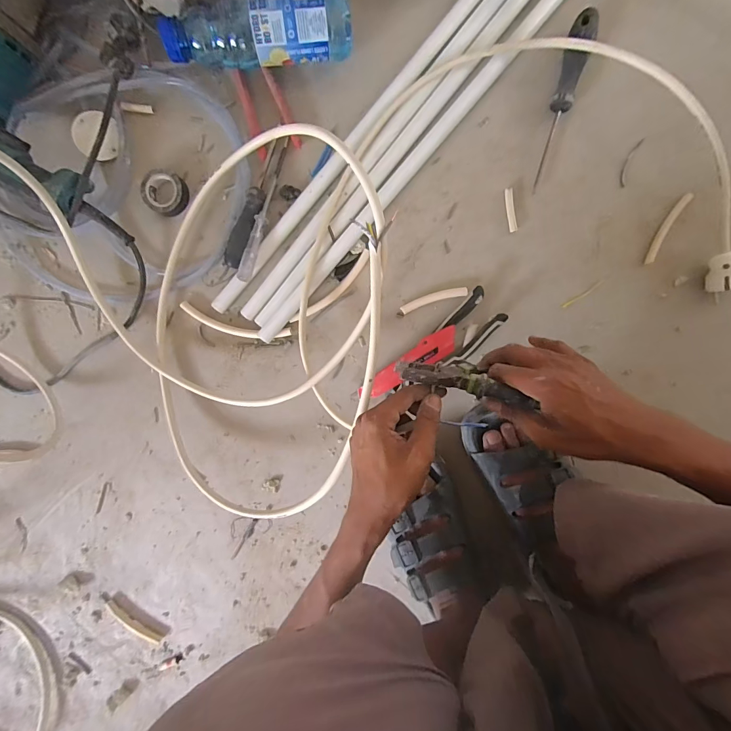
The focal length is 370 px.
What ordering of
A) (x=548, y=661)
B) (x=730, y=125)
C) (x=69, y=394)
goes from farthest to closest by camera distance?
(x=69, y=394) → (x=730, y=125) → (x=548, y=661)

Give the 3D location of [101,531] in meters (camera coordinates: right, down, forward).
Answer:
(-0.401, 0.252, 0.554)

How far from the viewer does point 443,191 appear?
1.555 ft

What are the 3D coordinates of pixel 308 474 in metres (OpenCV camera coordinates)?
(-0.082, 0.155, 0.523)

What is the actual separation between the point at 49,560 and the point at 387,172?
0.758 meters

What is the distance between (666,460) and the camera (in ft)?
0.938

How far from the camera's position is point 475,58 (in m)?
0.441

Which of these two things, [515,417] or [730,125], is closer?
[515,417]

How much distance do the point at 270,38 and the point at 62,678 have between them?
3.099 ft

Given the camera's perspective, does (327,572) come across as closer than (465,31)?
Yes

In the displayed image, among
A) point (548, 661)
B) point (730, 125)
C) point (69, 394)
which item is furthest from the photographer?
point (69, 394)

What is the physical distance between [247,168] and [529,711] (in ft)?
1.921

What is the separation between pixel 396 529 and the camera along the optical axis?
468mm

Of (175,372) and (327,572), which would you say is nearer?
(327,572)

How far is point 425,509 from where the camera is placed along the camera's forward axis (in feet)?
1.525

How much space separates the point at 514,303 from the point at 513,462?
200mm

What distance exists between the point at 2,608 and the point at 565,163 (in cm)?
104.5

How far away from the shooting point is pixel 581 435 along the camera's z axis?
30.7 cm

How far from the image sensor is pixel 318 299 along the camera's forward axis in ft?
1.611

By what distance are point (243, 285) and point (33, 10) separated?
39.8 cm

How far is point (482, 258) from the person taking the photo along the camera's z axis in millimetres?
478

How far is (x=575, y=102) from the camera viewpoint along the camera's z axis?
17.24 inches

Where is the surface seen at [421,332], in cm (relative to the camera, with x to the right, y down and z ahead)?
(7.5, -4.4, 49.7)
